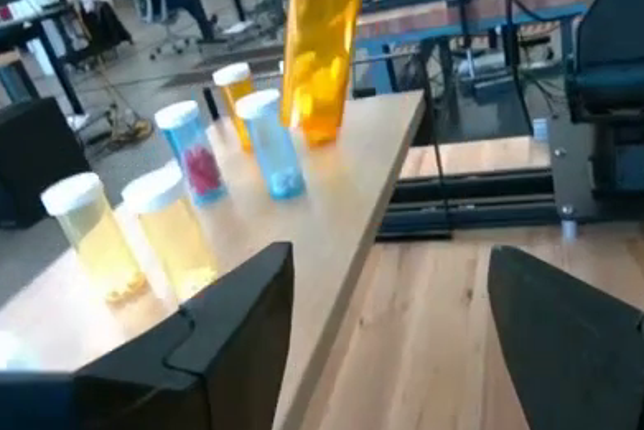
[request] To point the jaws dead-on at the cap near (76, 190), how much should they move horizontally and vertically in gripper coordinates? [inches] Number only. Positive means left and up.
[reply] [5.5, -1.4]
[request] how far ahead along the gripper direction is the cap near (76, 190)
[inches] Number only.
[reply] 5.2
